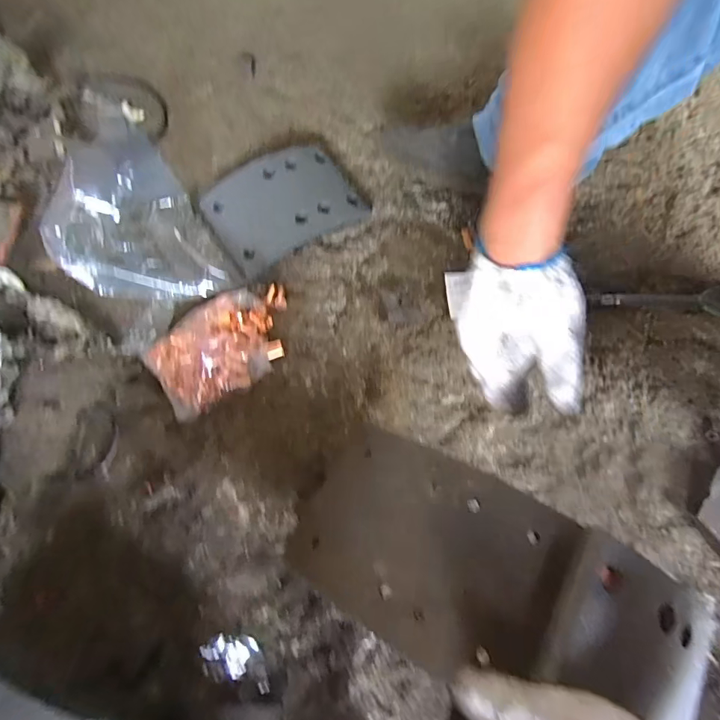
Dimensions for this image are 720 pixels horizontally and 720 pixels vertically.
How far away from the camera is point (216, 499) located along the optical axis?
451mm

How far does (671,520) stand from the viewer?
45.3cm

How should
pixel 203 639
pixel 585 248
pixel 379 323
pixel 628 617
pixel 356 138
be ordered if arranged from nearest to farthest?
1. pixel 628 617
2. pixel 203 639
3. pixel 379 323
4. pixel 585 248
5. pixel 356 138

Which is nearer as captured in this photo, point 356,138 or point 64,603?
point 64,603

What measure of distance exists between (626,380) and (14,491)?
26.70 inches

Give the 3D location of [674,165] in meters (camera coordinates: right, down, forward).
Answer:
(0.451, -0.279, 0.625)

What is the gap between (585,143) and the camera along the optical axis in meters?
0.267

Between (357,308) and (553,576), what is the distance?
347 millimetres

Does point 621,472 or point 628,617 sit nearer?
point 628,617

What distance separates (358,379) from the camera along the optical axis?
0.497 metres

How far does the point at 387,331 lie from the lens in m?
0.514

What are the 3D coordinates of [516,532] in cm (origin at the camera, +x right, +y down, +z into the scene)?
(10.7, 11.8, 29.8)

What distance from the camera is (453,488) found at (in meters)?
0.317

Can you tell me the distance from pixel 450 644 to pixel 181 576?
29.0 centimetres

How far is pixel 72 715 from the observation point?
0.827 feet

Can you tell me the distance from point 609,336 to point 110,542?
0.597 m

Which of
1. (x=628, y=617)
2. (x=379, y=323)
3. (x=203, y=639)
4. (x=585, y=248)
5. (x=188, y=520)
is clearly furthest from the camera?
(x=585, y=248)

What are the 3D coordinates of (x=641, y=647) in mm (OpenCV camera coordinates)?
(177, 180, 274)

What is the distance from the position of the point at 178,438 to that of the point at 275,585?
0.184m

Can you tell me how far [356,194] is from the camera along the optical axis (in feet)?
1.893

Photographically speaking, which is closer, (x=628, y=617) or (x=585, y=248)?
(x=628, y=617)

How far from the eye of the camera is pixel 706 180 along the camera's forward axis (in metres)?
0.622

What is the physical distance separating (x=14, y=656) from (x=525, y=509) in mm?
466
